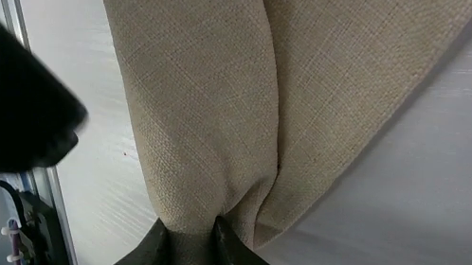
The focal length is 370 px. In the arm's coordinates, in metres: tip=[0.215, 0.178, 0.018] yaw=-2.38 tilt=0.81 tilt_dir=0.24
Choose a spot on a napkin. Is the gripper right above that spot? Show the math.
Napkin: pixel (208, 93)
Going straight down, the gripper lands at: (217, 213)
Error right in the picture ≈ 0.009 m, after correcting for the viewing angle (in raw pixels, the point is left of the landing spot)
Error up in the picture ≈ 0.058 m
Picture right, in the arm's axes = (cos(yaw), sin(yaw)) = (cos(-2.38), sin(-2.38)) = (-0.724, -0.690)
Picture up, in the arm's axes = (-sin(yaw), cos(yaw)) = (0.690, -0.724)
Move = error right × picture right + error up × picture up = 0.009 × (-0.724, -0.690) + 0.058 × (0.690, -0.724) = (0.034, -0.048) m
Goal = tip + move = (0.215, 0.178) + (0.034, -0.048) = (0.249, 0.130) m
Distance to move = √(0.034² + (-0.048)²) = 0.059 m
Lined up (within 0.02 m)? 0.059 ≥ 0.02, so no
